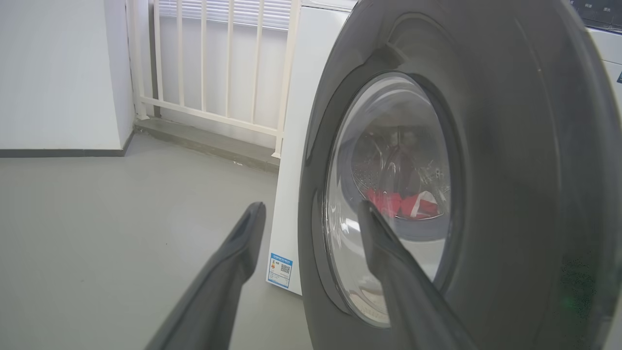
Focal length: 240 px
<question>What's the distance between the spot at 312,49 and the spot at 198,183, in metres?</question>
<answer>0.994 metres</answer>
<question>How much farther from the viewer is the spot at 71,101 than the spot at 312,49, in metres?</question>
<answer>0.729 metres</answer>
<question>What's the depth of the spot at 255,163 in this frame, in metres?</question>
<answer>1.365 metres</answer>
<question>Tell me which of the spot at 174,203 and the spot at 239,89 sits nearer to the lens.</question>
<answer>the spot at 174,203</answer>
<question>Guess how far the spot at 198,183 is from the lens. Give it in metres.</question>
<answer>1.184 metres</answer>
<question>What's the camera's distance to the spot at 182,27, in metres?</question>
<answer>1.240 metres</answer>
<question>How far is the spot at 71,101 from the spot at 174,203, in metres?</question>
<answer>0.853 metres</answer>
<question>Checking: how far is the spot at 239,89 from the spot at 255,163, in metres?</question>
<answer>0.428 metres</answer>
